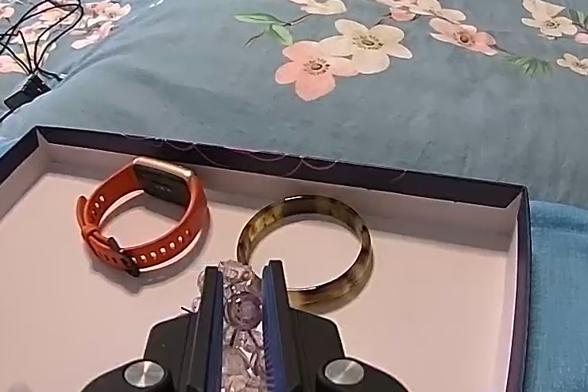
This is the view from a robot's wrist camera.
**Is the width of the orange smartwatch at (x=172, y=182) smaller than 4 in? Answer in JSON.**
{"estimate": true}

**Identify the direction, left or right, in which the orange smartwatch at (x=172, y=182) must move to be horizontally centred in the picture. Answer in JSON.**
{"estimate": "right"}

